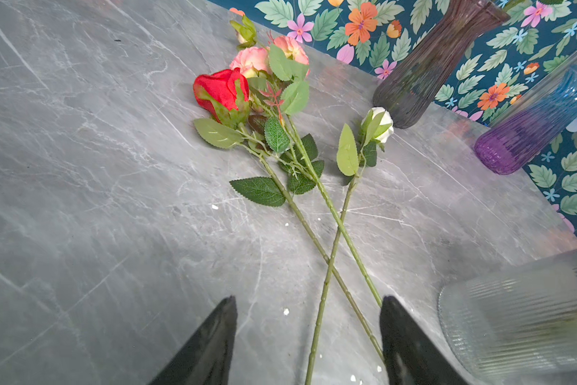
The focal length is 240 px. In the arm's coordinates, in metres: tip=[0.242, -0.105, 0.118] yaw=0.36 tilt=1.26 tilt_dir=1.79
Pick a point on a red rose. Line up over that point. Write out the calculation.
Red rose: pixel (215, 91)
Going straight down, the gripper lands at: (240, 360)
Offset right in the picture ~ -0.079 m
Offset up in the picture ~ 0.206 m
Picture right, in the arm's axes = (cos(yaw), sin(yaw)) = (cos(0.36), sin(0.36)) = (0.936, 0.352)
Picture up, in the arm's axes = (-sin(yaw), cos(yaw)) = (-0.352, 0.936)
Move = offset right * picture right + offset up * picture up = -0.079 * (0.936, 0.352) + 0.206 * (-0.352, 0.936) = (-0.146, 0.165) m
New position = tip + move = (0.242, -0.105) + (-0.146, 0.165) = (0.096, 0.060) m
Distance to move = sqrt((-0.146)**2 + 0.165**2) = 0.220 m
Lined up to begin with (within 0.02 m)? 0.220 >= 0.02, so no
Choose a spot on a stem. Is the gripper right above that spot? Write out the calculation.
Stem: pixel (355, 181)
Going straight down, the gripper lands at: (240, 360)
Offset right in the picture ~ 0.098 m
Offset up in the picture ~ 0.167 m
Picture right, in the arm's axes = (cos(yaw), sin(yaw)) = (cos(0.36), sin(0.36)) = (0.936, 0.352)
Picture up, in the arm's axes = (-sin(yaw), cos(yaw)) = (-0.352, 0.936)
Move = offset right * picture right + offset up * picture up = 0.098 * (0.936, 0.352) + 0.167 * (-0.352, 0.936) = (0.033, 0.191) m
New position = tip + move = (0.242, -0.105) + (0.033, 0.191) = (0.275, 0.086) m
Distance to move = sqrt(0.033**2 + 0.191**2) = 0.194 m
Lined up (within 0.02 m)? 0.194 >= 0.02, so no
